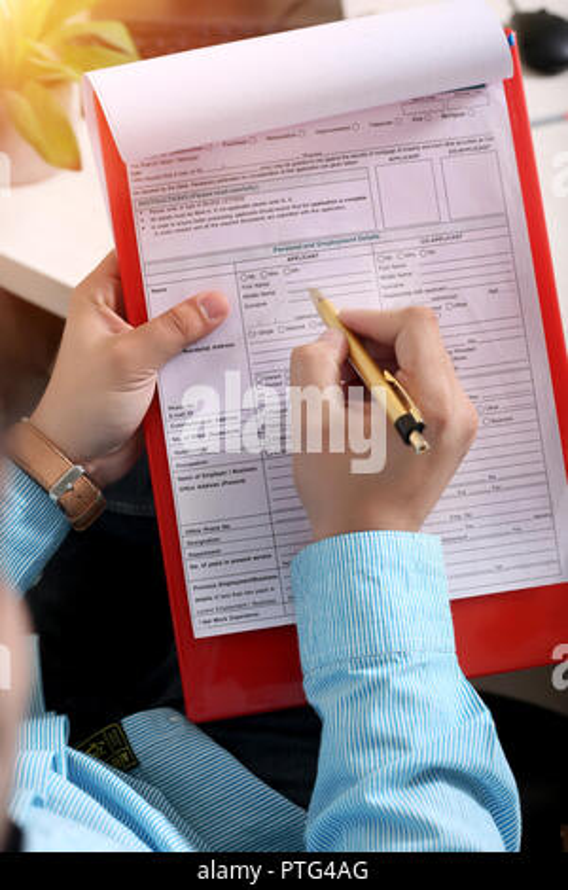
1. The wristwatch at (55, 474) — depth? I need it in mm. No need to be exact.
717
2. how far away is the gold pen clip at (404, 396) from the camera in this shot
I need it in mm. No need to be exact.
632
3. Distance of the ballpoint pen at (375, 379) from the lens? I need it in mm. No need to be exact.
634
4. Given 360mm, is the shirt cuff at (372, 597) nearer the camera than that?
nope
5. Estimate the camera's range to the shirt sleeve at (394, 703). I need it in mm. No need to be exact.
619
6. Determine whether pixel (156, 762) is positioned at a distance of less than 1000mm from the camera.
yep
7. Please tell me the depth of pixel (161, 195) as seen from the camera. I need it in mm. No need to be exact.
685
